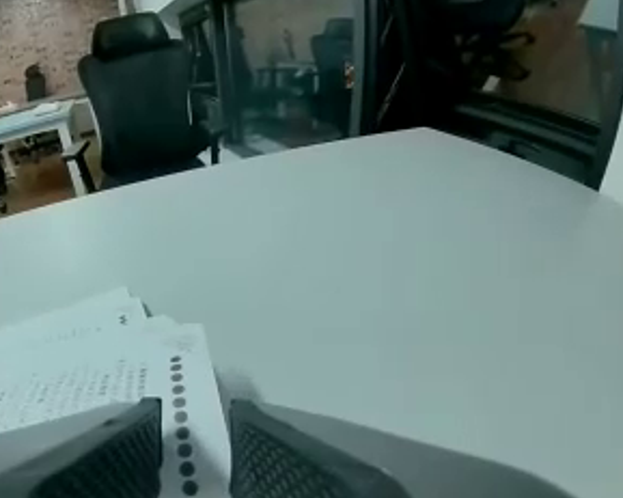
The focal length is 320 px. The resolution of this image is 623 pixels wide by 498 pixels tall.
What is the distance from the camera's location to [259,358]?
20.7cm

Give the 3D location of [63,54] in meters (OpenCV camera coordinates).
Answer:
(-2.696, -2.350, 2.693)

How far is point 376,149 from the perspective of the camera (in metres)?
0.604

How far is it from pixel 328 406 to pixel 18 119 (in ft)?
6.378

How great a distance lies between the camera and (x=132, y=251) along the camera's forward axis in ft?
0.980

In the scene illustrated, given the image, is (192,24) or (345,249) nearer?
(345,249)

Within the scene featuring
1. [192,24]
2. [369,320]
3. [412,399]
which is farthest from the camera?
[192,24]

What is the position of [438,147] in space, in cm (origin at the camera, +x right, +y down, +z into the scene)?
(25.2, -19.0, 64.1)

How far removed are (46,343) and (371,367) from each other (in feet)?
0.737

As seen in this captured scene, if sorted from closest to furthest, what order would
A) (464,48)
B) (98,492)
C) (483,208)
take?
(98,492) → (483,208) → (464,48)

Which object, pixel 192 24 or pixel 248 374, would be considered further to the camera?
pixel 192 24

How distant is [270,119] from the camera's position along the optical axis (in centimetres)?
207.1

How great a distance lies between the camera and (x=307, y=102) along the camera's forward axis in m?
1.697

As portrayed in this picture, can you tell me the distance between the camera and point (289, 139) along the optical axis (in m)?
1.947

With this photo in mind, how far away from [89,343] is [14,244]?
0.252 metres

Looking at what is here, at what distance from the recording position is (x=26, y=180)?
2.476 metres

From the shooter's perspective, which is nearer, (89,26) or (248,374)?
(248,374)

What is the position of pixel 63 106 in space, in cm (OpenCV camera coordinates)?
(-126.6, -79.3, 131.0)

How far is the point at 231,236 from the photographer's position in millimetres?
335

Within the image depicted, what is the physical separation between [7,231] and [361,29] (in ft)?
4.229

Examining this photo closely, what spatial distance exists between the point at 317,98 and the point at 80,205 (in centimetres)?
145.6

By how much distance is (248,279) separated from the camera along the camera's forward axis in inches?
10.92

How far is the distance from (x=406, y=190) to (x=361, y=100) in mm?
956
